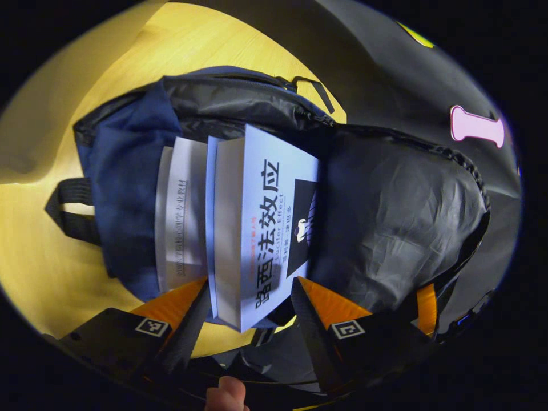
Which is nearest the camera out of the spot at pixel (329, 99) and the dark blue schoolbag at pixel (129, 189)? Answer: dark blue schoolbag at pixel (129, 189)
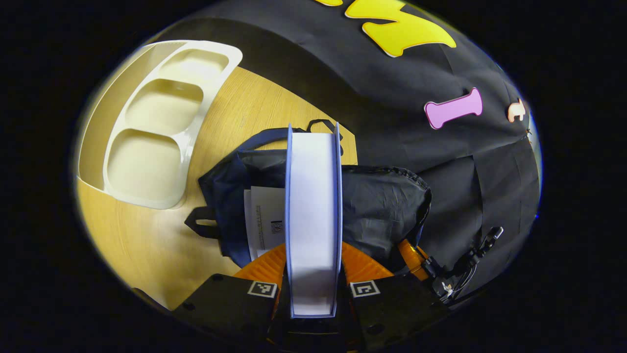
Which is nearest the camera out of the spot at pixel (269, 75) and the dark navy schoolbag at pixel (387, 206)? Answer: dark navy schoolbag at pixel (387, 206)
